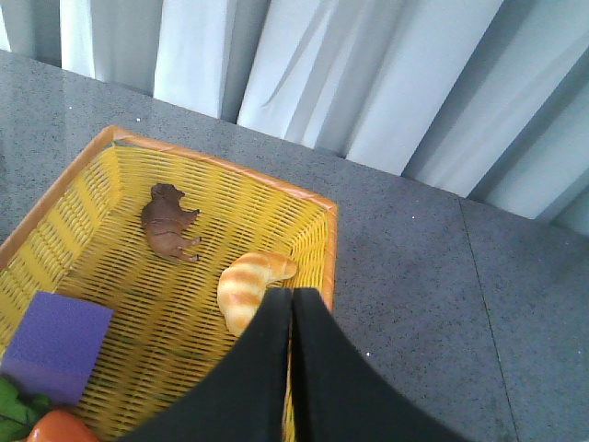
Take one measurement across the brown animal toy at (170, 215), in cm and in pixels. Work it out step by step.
Physical size ~ 8.7 cm
Edges: (168, 184), (173, 261)
Size in the image = sqrt((173 - 168)**2 + (261 - 184)**2) = 77 px
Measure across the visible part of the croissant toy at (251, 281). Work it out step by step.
Physical size ~ 9.1 cm
Edges: (223, 313), (277, 252)
Size in the image = sqrt((277 - 223)**2 + (313 - 252)**2) = 81 px
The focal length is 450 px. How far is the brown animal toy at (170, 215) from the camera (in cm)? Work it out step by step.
Depth = focal length * physical size / size in the image = 450 * 8.7 / 77 = 50.8 cm
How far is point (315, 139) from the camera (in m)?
0.719
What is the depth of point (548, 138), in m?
0.689
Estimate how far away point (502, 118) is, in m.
0.643
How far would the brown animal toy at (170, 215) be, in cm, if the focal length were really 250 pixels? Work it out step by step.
Depth = focal length * physical size / size in the image = 250 * 8.7 / 77 = 28.2 cm
